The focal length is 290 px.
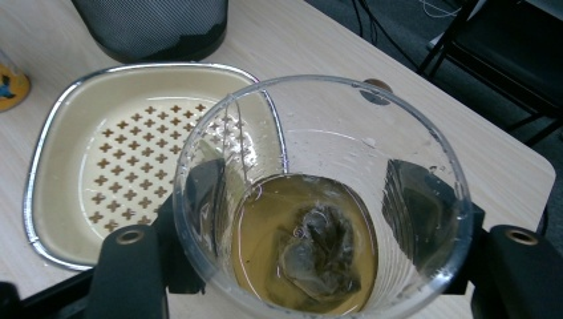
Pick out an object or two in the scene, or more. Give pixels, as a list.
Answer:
- clear plastic cup (323, 200)
- soaked teabag (318, 253)

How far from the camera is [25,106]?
324mm

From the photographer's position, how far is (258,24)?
453 mm

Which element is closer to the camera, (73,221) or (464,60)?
(73,221)

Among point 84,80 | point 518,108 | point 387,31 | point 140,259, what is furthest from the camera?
point 387,31

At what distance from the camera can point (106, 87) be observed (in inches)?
7.87

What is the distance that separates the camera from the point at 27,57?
1.183 feet

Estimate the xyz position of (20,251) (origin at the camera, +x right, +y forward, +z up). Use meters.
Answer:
(-0.227, 0.250, -0.081)

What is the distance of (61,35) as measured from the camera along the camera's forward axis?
0.386 m

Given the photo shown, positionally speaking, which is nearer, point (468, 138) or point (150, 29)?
point (150, 29)

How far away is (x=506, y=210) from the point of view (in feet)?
1.113

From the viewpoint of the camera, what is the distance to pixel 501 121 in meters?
1.325

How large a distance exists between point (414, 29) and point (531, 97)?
0.929 m

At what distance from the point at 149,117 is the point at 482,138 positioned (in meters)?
0.415

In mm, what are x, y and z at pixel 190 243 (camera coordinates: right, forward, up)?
(-21, 68, -20)

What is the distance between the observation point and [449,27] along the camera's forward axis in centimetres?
94.7

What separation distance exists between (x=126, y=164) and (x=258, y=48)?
0.961ft

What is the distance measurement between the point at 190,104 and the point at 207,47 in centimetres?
20.6
